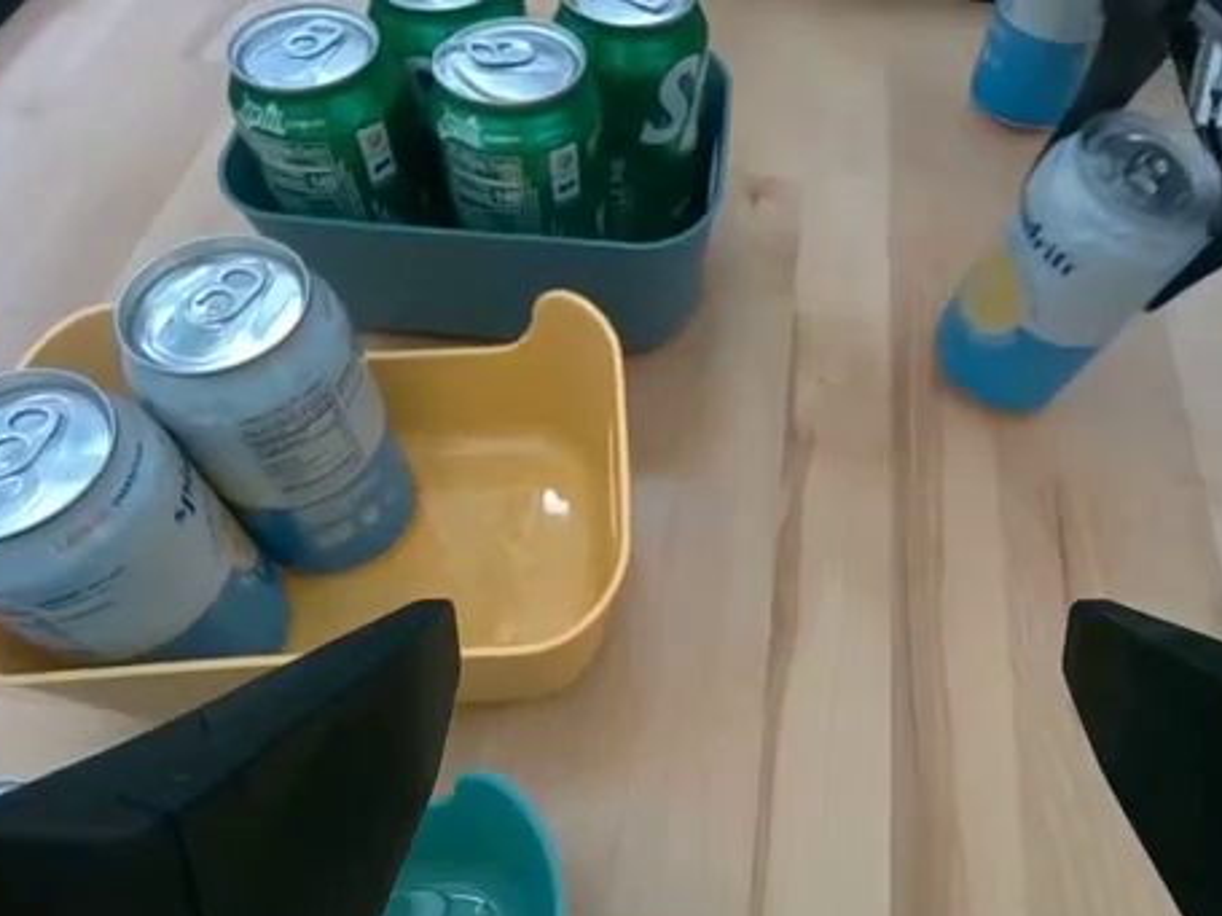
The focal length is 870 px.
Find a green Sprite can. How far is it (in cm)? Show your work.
Pixel: (310, 81)
Edges: (240, 130), (393, 105)
Size in the image = √((393 - 240)² + (130 - 105)²) = 155 px
Actual size ≈ 5.6 cm
Depth = focal length × actual size / size in the image = 870 × 5.6 / 155 = 31.4 cm
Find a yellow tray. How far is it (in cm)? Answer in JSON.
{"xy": [508, 412], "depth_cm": 36.5}
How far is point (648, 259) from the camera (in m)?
0.35
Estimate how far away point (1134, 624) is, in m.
0.10
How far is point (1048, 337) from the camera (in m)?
0.35
